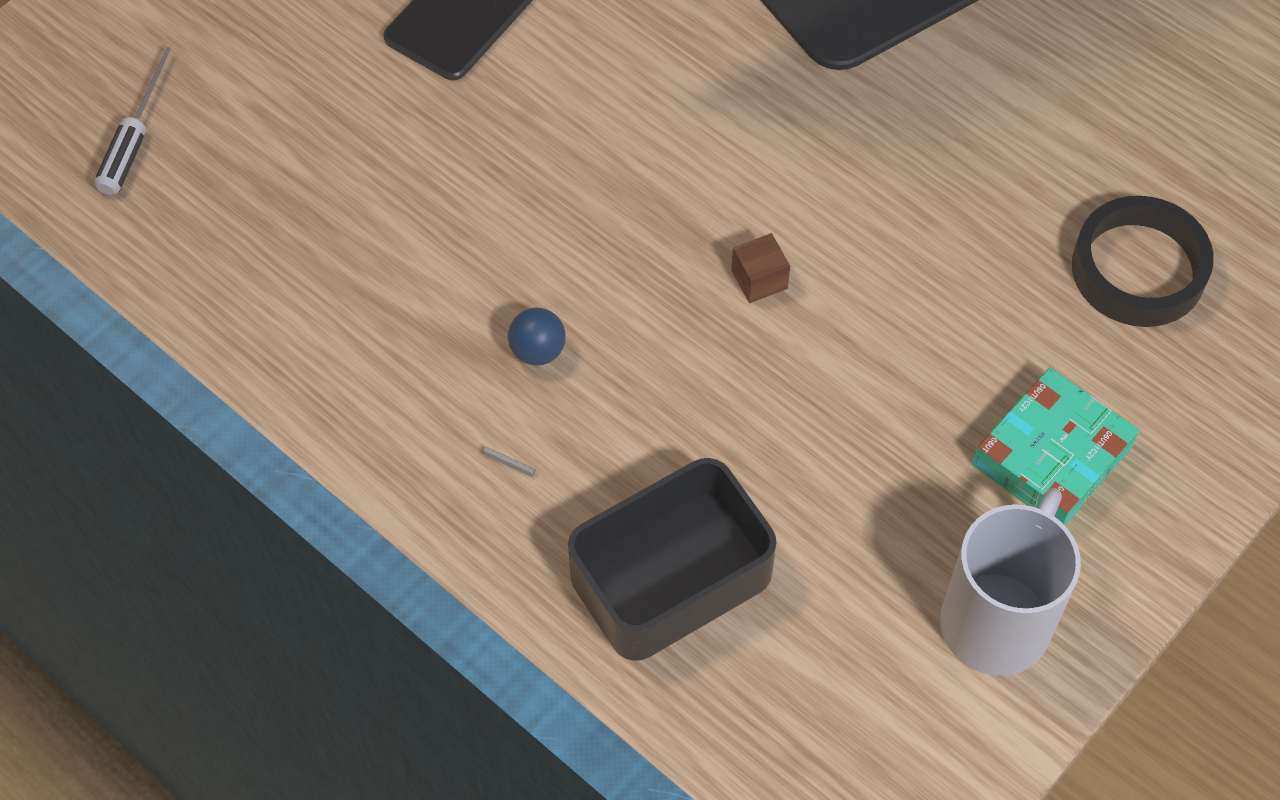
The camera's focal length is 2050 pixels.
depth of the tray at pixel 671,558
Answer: Its depth is about 1.35 metres.
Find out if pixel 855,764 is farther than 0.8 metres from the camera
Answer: Yep
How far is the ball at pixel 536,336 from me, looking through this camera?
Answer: The camera is 1.39 metres from the ball at pixel 536,336.
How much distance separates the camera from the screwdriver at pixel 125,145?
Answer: 1.49 metres, roughly.
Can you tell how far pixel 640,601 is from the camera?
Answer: I'd say 1.33 metres.
